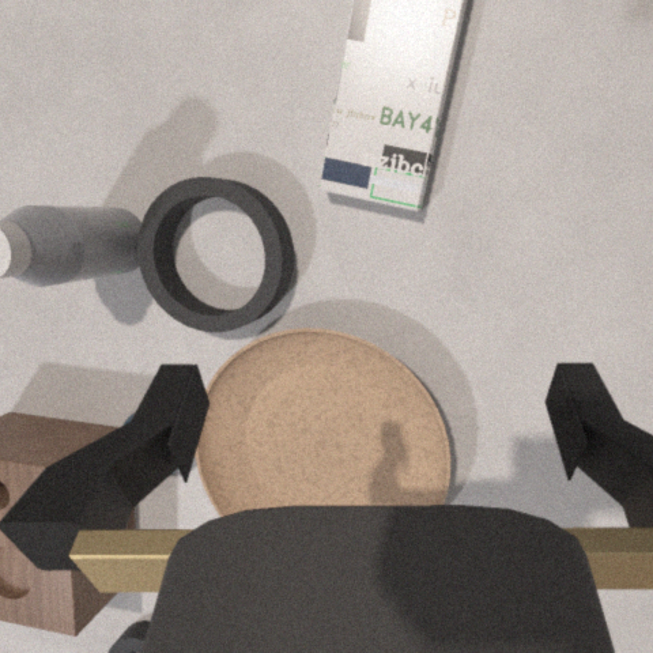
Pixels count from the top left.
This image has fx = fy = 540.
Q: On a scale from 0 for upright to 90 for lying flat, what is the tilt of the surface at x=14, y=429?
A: 0 deg
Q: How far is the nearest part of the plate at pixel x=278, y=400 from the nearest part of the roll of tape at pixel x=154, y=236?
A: 11 mm
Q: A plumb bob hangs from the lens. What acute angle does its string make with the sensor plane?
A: 70 deg
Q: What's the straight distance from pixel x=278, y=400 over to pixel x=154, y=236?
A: 135 mm
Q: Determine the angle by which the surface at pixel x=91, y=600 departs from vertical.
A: 0 deg
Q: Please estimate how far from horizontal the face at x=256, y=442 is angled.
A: 0 deg
